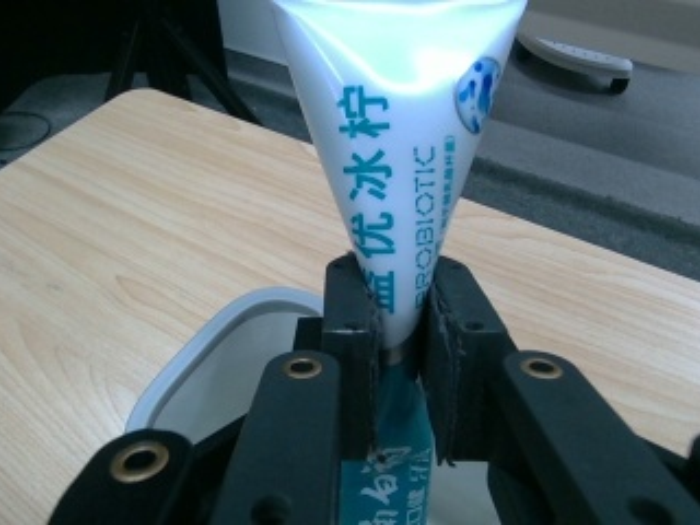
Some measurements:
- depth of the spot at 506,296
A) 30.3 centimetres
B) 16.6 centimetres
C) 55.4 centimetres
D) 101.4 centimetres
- A
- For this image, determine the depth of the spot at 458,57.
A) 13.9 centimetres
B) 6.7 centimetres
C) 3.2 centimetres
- B
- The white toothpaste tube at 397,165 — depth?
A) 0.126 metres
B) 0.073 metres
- B
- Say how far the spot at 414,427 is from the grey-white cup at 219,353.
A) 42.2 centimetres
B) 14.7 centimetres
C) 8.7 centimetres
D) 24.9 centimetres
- C
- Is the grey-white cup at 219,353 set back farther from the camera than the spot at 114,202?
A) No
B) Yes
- A
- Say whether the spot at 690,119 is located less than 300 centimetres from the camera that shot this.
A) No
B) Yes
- B
